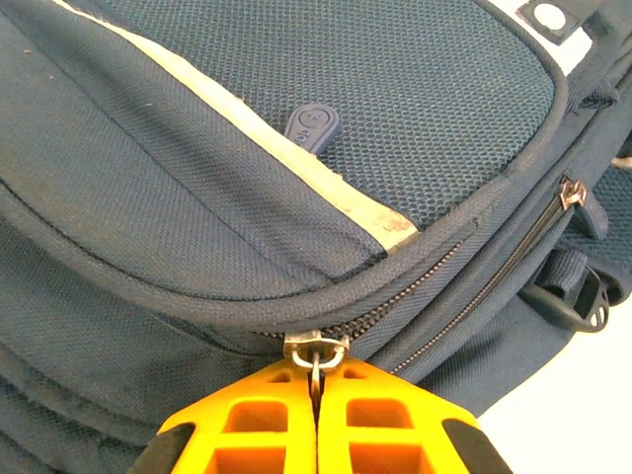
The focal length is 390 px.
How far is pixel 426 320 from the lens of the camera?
0.112 meters

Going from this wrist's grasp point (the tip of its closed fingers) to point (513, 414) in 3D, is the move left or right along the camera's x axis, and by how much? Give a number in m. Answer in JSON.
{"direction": "right", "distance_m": 0.099}

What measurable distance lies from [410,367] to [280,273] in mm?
56

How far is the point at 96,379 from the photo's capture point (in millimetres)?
104

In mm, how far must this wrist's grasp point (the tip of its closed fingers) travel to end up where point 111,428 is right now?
60

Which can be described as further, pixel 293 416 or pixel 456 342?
pixel 456 342

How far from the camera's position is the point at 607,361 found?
0.209 metres

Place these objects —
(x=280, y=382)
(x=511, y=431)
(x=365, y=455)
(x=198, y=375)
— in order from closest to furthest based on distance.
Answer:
(x=365, y=455) → (x=280, y=382) → (x=198, y=375) → (x=511, y=431)

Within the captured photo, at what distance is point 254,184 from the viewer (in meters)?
0.087

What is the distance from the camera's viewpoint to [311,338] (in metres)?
0.082

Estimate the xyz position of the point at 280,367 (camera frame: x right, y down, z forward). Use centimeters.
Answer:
(-0.7, 2.9, 8.4)

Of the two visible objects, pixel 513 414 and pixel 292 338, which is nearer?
pixel 292 338

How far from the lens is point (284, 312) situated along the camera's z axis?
77mm

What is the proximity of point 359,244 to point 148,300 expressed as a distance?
0.045 metres

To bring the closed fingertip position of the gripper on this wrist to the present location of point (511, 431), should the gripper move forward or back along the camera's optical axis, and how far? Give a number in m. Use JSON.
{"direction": "forward", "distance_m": 0.092}

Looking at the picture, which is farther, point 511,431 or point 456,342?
point 511,431

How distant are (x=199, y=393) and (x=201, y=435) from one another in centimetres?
4.6

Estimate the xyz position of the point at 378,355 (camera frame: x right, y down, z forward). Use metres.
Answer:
(0.018, 0.033, 0.106)

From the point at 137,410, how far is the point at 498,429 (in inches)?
6.56

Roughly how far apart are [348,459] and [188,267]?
0.157ft

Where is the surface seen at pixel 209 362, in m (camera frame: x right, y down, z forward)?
(-0.028, 0.035, 0.104)

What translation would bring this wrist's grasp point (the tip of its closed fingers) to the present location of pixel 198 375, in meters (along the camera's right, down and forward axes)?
(-0.031, 0.004, 0.010)

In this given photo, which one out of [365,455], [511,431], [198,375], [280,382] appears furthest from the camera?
[511,431]

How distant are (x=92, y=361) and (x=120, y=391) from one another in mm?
11

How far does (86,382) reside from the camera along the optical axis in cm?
10.4

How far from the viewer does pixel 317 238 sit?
8.4cm

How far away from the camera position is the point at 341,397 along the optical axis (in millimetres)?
71
